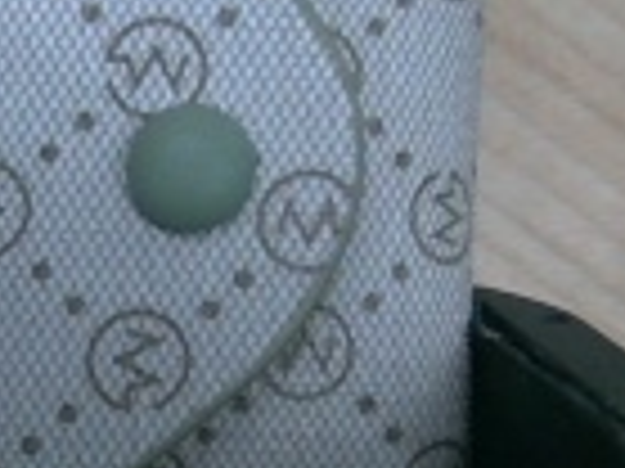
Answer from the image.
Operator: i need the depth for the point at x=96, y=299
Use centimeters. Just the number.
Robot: 7.7
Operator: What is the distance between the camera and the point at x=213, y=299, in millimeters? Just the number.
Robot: 79
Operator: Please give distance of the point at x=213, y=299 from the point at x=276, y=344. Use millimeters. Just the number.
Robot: 6
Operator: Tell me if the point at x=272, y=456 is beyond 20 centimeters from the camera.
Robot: No
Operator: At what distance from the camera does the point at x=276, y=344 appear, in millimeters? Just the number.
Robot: 80
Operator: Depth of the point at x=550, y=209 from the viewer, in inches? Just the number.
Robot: 5.0
